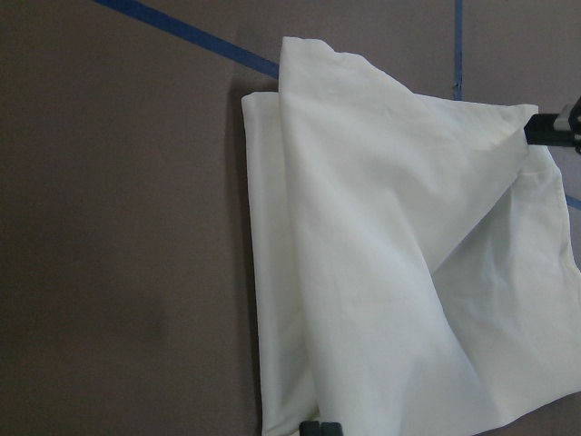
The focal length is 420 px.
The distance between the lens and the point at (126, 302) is 8.0 in.
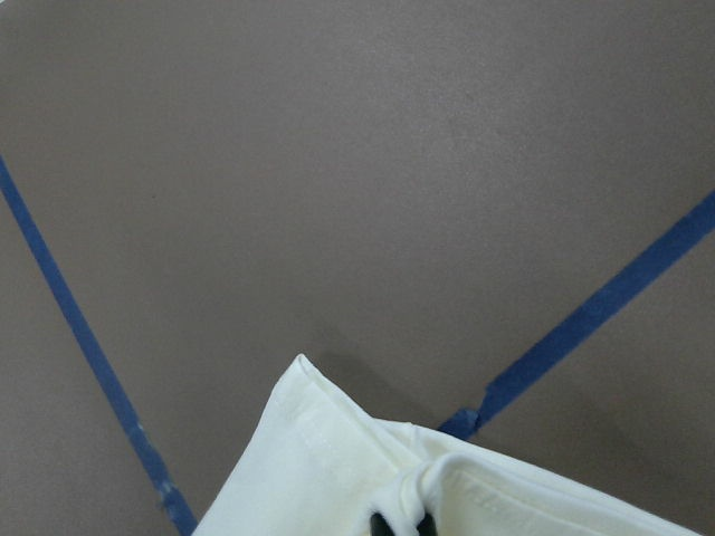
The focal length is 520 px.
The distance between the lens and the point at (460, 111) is 8.9 in.
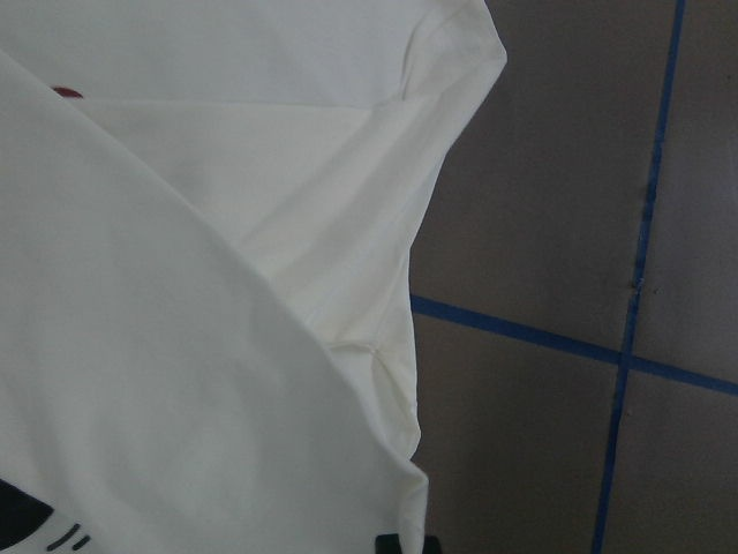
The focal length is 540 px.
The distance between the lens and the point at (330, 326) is 10.9 in.
